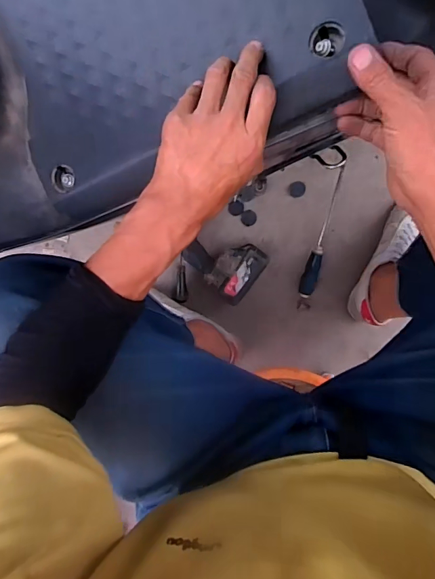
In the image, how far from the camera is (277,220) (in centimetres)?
79.7

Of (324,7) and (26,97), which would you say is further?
(26,97)

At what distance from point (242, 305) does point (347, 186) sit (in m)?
0.30

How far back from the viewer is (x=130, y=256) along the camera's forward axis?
1.214 ft

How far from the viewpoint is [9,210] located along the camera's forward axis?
0.47m

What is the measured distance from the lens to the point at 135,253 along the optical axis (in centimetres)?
37.1

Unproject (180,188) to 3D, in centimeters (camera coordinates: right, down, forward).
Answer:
(-3.3, -9.1, 37.2)

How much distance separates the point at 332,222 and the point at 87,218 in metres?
0.47

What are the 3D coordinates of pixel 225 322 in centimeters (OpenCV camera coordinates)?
(1.5, 6.7, 82.3)

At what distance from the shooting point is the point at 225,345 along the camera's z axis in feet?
2.48

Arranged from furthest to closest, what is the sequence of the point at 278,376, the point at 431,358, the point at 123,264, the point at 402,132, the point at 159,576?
the point at 278,376 → the point at 431,358 → the point at 123,264 → the point at 402,132 → the point at 159,576

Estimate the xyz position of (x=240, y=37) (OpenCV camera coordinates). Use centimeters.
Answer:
(2.3, -24.3, 40.0)

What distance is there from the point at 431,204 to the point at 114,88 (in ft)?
1.10

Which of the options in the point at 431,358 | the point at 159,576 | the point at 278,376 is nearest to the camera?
the point at 159,576

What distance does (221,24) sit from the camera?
15.80 inches

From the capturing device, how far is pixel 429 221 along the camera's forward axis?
33.5cm

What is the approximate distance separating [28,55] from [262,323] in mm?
572

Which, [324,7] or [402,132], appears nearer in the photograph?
[402,132]

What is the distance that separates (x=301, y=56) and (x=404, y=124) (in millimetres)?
128

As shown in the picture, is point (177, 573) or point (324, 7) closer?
point (177, 573)

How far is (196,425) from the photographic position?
1.561 feet

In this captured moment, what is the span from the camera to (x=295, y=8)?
1.247 feet

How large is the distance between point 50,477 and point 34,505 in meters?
0.02
